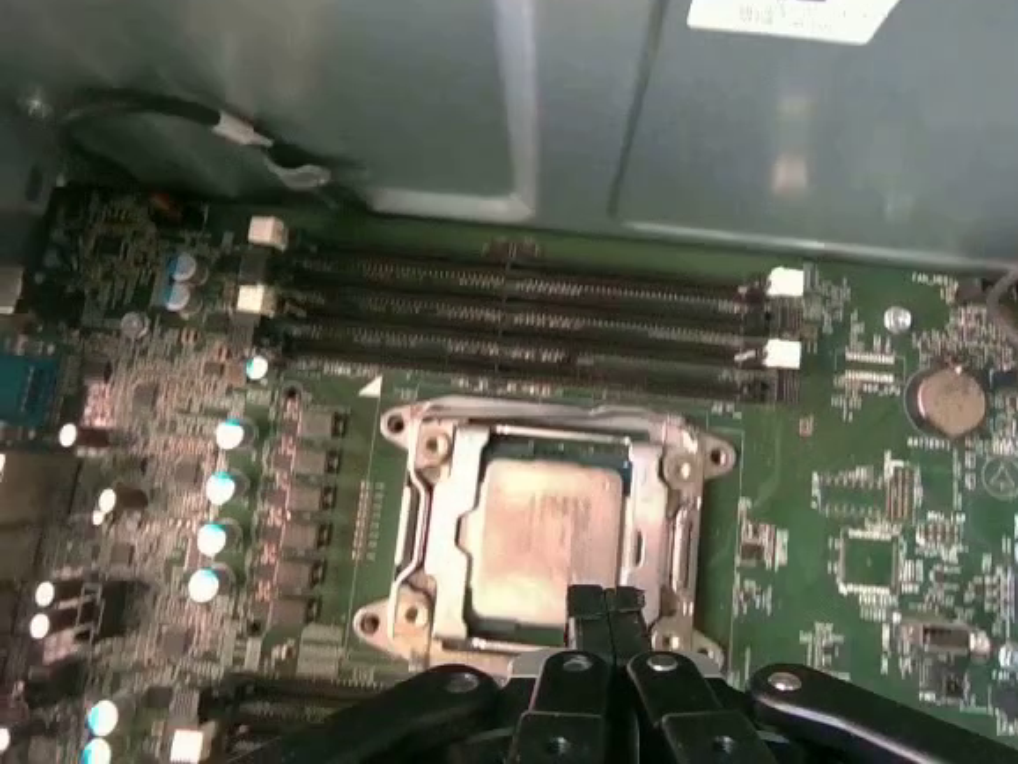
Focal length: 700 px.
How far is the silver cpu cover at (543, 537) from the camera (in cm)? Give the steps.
Physical size ≈ 8.3 cm
Opposite edges: (398, 527), (697, 549)
Size in pixels = sqrt((697 - 398)^2 + (549 - 527)^2) = 300 px
Distance = focal length * physical size / size in pixels = 700 * 8.3 / 300 = 19.4 cm
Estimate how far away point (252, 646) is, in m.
0.19
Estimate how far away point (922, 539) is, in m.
0.20
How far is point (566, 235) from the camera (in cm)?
21.3
